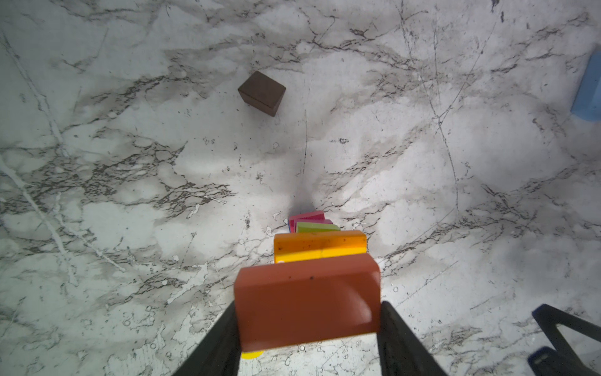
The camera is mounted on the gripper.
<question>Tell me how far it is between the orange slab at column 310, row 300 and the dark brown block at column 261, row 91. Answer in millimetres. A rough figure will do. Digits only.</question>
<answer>149</answer>
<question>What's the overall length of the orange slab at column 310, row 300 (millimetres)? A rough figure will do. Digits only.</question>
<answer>60</answer>
